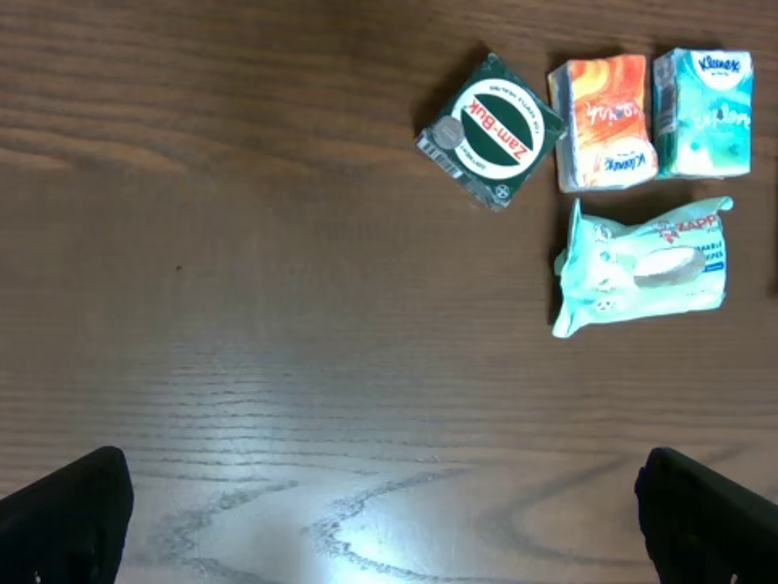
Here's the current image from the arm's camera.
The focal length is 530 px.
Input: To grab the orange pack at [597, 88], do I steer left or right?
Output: right
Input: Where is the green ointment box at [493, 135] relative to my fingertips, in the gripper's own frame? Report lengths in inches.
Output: right 2.5 inches, up 0.8 inches, forward 9.2 inches
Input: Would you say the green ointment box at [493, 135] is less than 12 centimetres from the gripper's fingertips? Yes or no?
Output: no
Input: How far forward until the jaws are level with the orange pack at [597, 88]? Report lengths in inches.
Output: about 9.8 inches
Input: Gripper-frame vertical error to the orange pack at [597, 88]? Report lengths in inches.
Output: up 1.8 inches
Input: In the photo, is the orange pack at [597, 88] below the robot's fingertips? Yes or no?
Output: no
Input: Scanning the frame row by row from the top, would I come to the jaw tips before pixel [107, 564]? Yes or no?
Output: yes
